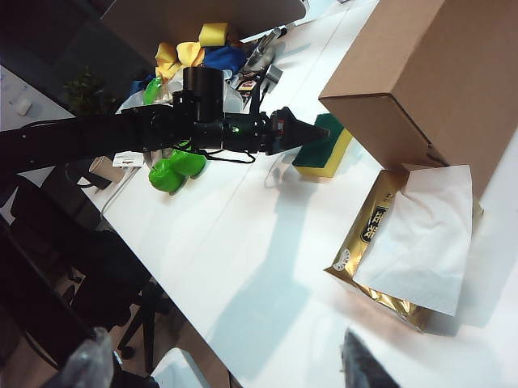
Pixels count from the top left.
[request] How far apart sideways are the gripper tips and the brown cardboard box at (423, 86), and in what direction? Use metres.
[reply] right by 0.134 m
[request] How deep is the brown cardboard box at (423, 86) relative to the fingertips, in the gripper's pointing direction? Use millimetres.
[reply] approximately 241 mm
